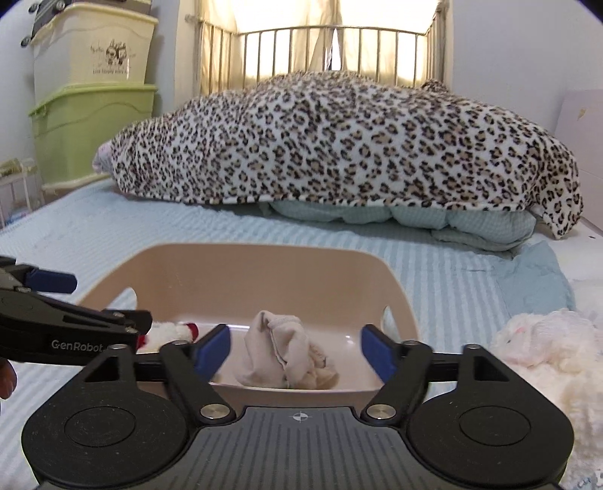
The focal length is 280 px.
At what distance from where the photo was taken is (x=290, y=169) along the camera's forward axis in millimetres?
622

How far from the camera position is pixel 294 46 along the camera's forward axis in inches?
60.95

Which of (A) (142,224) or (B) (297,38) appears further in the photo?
(B) (297,38)

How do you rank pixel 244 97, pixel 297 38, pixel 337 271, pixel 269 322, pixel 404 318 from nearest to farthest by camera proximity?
pixel 404 318
pixel 269 322
pixel 337 271
pixel 244 97
pixel 297 38

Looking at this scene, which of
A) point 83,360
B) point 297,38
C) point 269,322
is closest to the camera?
point 83,360

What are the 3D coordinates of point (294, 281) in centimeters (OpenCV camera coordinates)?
(-0.7, 2.0, 33.8)

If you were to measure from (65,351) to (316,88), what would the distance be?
735mm

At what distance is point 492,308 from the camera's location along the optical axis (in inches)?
15.43

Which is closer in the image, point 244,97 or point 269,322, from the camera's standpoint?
point 269,322

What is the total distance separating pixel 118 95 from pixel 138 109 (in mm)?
182

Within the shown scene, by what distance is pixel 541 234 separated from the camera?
1.712ft

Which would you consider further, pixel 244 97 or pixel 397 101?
pixel 244 97

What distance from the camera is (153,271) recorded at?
32.6 centimetres

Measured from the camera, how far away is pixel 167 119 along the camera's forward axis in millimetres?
794

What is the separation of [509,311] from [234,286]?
44.5 cm

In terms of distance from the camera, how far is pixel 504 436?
40 mm

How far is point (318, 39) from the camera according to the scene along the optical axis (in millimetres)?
1485

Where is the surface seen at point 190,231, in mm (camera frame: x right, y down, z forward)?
(-254, -78, 621)

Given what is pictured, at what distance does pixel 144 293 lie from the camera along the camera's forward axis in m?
0.31

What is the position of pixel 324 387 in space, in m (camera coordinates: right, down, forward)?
(0.025, 0.125, 0.270)

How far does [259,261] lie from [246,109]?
1.679 ft

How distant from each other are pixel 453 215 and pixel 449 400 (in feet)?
2.06

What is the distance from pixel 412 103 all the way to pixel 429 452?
0.68 m
